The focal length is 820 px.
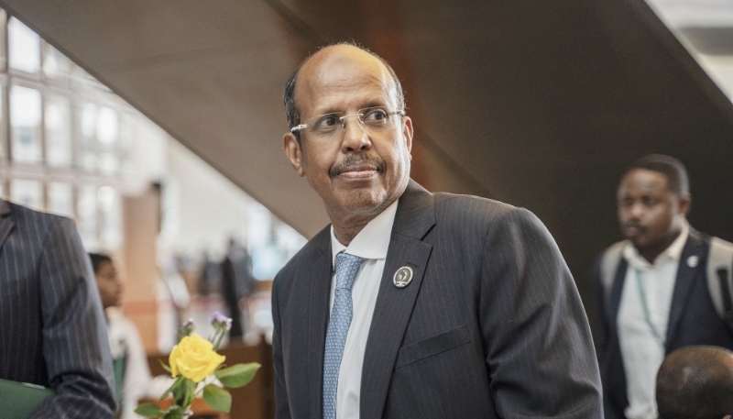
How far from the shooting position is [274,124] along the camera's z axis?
3.93 m

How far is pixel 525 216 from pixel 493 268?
11 centimetres

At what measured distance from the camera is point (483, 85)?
3523mm

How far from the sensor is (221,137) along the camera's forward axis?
405 centimetres

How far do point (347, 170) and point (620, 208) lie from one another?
6.33ft

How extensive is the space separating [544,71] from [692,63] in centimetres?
56

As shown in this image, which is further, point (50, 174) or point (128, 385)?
point (50, 174)

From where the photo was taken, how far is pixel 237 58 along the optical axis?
353 cm

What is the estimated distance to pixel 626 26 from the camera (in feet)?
9.87

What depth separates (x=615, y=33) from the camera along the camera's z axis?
120 inches

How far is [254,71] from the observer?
3.61 meters

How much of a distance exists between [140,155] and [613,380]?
11306 millimetres

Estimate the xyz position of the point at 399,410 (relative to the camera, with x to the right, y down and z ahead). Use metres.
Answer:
(0.06, 0.35, 1.43)

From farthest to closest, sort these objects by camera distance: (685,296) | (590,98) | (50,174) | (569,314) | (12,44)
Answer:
1. (50,174)
2. (12,44)
3. (590,98)
4. (685,296)
5. (569,314)

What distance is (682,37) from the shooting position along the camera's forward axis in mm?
3014

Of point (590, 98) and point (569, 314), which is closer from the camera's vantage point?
point (569, 314)

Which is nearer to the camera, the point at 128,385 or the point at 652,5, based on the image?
the point at 652,5

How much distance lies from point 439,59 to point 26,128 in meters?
5.75

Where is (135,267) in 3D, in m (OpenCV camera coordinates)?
(-3.47, 0.87, 12.28)

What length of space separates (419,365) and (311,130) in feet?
1.74

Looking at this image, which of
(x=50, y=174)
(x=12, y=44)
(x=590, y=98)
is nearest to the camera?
(x=590, y=98)

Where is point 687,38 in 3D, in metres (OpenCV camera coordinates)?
(1.18, -0.63, 3.00)

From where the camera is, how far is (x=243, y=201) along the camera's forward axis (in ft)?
78.3
